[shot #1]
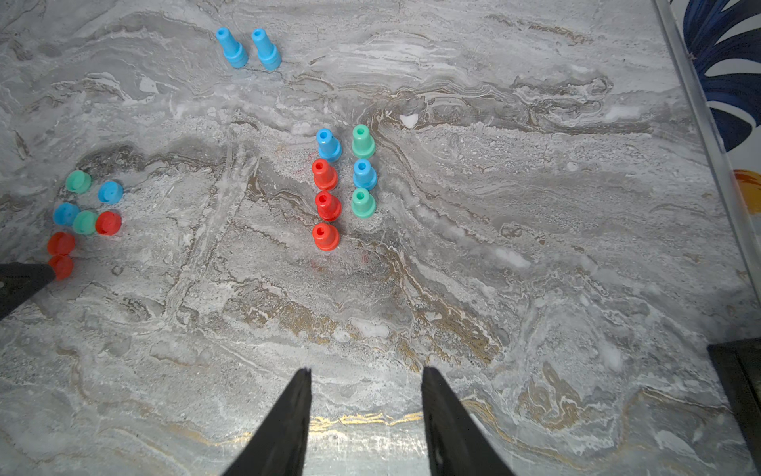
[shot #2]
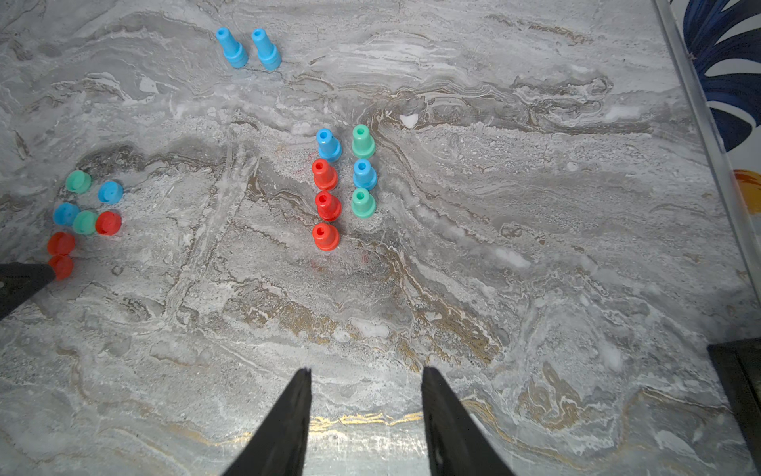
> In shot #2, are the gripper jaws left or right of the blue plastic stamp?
Right
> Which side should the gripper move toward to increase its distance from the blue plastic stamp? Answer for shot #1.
Right
